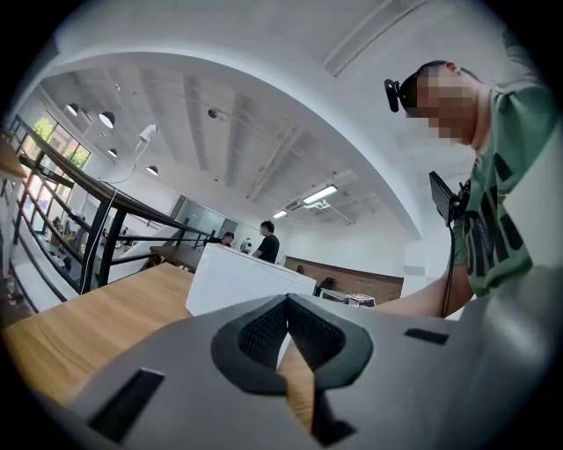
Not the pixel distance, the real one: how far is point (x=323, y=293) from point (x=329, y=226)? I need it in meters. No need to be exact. 2.49m
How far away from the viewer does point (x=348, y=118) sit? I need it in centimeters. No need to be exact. 110cm
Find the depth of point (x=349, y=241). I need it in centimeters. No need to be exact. 364cm
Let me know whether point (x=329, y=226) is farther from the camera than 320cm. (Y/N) Y
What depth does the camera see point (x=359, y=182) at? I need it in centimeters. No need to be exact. 275cm
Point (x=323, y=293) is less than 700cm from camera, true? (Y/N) Y
